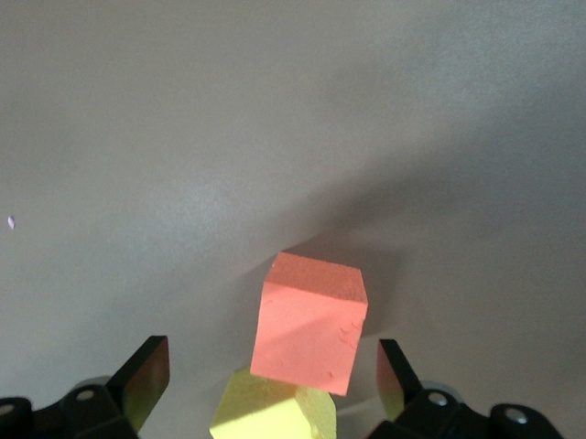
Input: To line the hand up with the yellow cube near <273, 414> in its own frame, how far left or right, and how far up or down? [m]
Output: 0.004 metres left, then 0.061 metres down
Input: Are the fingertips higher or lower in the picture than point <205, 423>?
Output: higher
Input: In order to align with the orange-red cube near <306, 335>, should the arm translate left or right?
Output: right
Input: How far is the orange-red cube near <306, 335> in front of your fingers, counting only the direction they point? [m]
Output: 0.040 metres
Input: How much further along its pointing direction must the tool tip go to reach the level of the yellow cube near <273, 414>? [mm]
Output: 50 millimetres
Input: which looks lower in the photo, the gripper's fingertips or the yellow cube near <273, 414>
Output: the yellow cube near <273, 414>
